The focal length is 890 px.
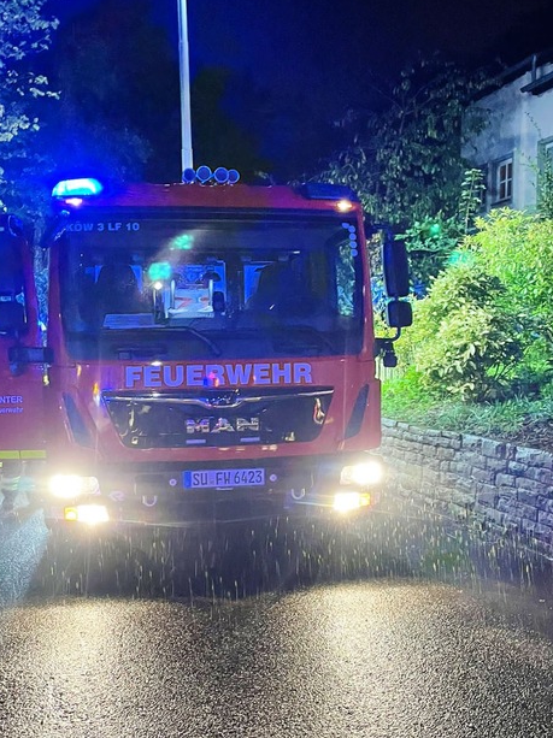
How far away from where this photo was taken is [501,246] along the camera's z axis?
12.4 m

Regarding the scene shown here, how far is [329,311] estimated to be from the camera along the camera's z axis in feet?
23.8

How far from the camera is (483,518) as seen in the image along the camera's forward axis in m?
8.71

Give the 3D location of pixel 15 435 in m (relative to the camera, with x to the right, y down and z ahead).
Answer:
(-2.39, 0.61, 8.08)

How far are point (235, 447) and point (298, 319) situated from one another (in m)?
1.16

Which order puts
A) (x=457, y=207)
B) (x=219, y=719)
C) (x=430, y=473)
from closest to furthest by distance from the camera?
(x=219, y=719), (x=430, y=473), (x=457, y=207)

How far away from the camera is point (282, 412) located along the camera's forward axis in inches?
273

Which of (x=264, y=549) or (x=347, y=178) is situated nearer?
(x=264, y=549)

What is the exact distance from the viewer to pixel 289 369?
6.90 meters

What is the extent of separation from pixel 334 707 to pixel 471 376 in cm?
708

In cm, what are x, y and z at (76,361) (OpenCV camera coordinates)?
(-151, -5, 668)

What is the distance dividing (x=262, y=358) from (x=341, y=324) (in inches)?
30.9

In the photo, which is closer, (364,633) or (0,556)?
(364,633)

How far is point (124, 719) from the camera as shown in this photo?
4.29m

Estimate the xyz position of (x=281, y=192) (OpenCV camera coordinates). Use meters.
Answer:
(0.04, -1.48, 7.44)

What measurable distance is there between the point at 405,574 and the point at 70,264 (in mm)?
3529

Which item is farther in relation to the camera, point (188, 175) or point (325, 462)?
point (188, 175)

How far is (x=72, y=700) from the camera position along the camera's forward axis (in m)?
4.53

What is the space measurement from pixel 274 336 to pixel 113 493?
172cm

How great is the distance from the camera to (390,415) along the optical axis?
11556 millimetres

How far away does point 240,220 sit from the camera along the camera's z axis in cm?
717

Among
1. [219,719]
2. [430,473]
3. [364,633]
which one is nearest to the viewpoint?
[219,719]

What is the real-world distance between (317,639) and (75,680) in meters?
1.47
